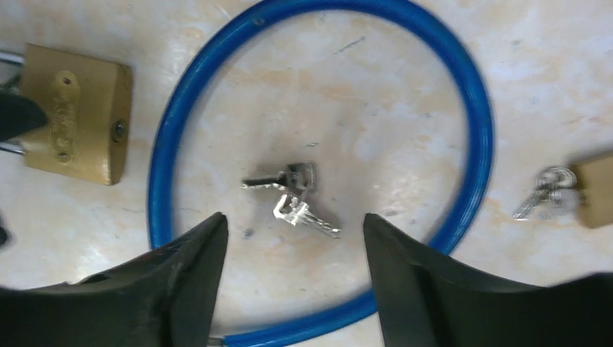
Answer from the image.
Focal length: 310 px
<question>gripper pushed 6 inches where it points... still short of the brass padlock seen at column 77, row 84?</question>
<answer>nope</answer>
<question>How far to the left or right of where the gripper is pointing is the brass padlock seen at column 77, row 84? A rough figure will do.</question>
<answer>4 inches to the left</answer>
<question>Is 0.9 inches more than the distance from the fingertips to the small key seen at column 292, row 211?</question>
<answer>nope</answer>
